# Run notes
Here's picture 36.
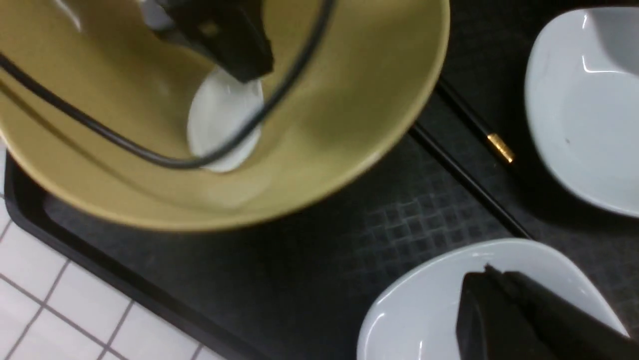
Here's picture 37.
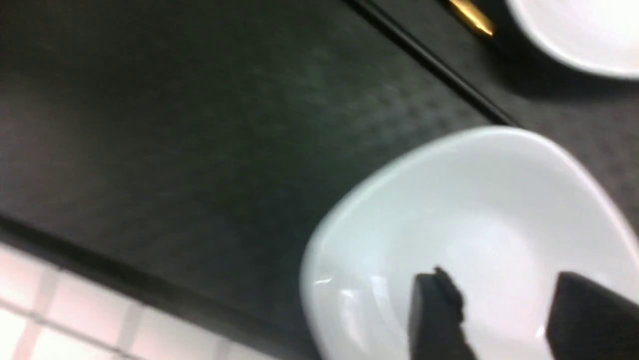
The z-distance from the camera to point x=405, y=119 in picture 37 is 22 cm.
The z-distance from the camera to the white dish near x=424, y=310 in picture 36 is 24 cm.
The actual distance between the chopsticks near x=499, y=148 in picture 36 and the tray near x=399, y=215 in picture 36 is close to 7 cm.
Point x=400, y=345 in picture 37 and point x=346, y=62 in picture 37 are 17 cm apart.
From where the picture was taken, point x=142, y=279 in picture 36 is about 27 cm away.
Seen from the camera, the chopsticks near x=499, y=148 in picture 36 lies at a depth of 28 cm.
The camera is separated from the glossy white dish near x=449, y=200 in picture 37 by 21 cm.
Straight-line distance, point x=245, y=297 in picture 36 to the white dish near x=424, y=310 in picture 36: 10 cm.
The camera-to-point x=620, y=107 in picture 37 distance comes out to 22 cm.
